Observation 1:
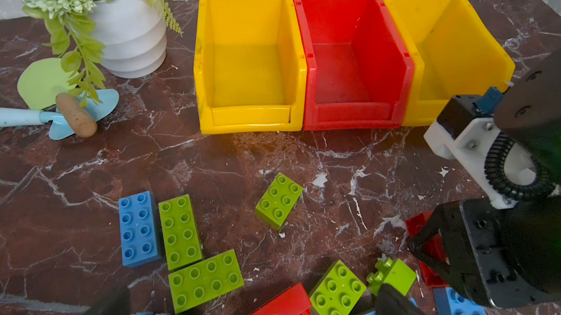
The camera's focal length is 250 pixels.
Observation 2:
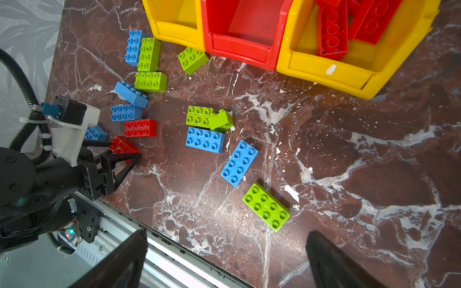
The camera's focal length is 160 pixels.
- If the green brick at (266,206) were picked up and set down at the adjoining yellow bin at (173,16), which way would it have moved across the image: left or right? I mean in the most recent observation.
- Left
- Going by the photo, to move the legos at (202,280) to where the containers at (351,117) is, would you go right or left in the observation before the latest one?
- Right
